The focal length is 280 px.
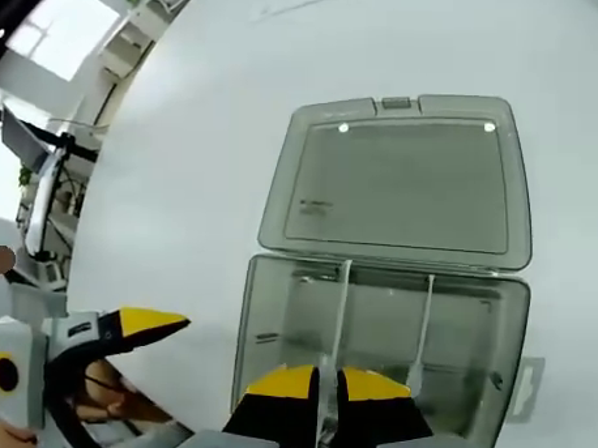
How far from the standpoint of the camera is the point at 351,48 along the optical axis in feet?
0.815

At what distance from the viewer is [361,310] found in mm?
176

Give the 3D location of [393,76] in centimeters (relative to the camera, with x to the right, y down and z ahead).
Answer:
(8.2, -13.6, 21.5)

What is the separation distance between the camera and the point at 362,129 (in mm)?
188

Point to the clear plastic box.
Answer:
[283,318]

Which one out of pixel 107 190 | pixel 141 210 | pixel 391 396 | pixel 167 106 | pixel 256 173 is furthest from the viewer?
pixel 107 190

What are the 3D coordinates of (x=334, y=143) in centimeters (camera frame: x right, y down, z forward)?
(2.5, -5.9, 19.5)

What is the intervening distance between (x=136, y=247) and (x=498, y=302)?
1.324 ft

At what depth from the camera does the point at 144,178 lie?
37.3 cm

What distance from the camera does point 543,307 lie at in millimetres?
117

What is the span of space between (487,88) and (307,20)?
0.844 ft

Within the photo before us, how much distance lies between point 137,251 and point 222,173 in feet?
0.569

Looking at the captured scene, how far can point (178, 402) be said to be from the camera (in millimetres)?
236

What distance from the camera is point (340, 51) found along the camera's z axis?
0.255 meters

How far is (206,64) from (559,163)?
1.588 feet

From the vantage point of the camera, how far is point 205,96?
35.2 centimetres

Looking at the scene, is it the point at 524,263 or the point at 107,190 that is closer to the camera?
the point at 524,263
